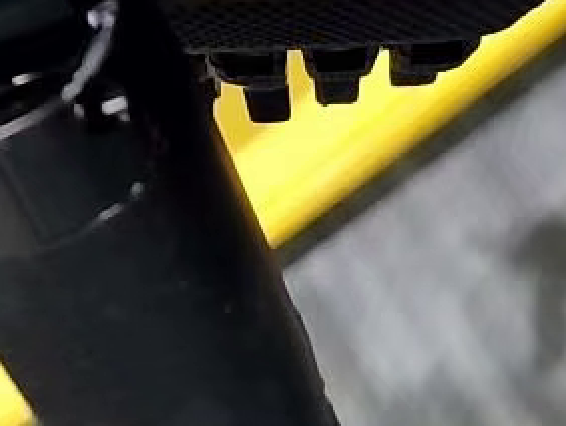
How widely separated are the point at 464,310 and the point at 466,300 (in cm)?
1.2

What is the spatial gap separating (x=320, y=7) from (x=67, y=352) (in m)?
0.046

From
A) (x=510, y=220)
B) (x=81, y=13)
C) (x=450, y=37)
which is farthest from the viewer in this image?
(x=510, y=220)

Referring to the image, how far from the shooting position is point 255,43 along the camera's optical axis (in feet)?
0.241

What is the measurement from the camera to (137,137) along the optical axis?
5.7cm

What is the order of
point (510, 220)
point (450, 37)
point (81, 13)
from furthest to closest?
point (510, 220)
point (450, 37)
point (81, 13)

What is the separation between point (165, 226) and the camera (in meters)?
0.060

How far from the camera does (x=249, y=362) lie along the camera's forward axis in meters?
0.070

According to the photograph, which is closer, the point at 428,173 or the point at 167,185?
the point at 167,185

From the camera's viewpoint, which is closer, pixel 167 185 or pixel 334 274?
pixel 167 185

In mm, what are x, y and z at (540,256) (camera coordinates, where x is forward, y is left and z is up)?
(699, -298, -51)

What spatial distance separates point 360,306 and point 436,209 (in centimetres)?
15.8

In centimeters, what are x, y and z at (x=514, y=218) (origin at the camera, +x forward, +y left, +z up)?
(73.0, -27.8, -0.7)

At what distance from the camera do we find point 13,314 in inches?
2.39

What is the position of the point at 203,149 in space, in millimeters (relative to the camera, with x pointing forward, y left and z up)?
(64, 8, 6)

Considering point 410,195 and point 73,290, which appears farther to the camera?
point 410,195

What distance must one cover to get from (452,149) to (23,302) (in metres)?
0.782

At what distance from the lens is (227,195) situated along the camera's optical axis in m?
0.066

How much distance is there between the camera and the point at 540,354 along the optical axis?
2.164ft

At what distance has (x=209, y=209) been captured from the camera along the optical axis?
0.064m

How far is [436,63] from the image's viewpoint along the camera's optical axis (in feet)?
0.336
